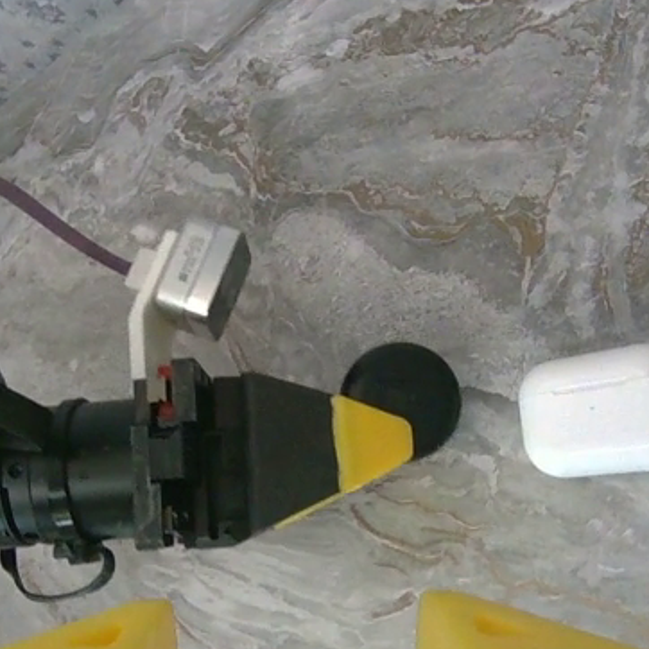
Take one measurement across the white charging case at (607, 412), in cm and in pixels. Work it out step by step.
Physical size ≈ 4.3 cm
Endpoints: (600, 352), (615, 471)
Size in pixels = √((615 - 600)² + (471 - 352)²) = 120 px
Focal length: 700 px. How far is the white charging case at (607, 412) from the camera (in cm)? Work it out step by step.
Depth = focal length · physical size / size in pixels = 700 · 4.3 / 120 = 25.1 cm
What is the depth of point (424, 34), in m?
0.370
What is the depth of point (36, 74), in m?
0.716
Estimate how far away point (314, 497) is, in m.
0.233
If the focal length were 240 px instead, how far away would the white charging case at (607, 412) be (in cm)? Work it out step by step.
Depth = focal length · physical size / size in pixels = 240 · 4.3 / 120 = 8.6 cm
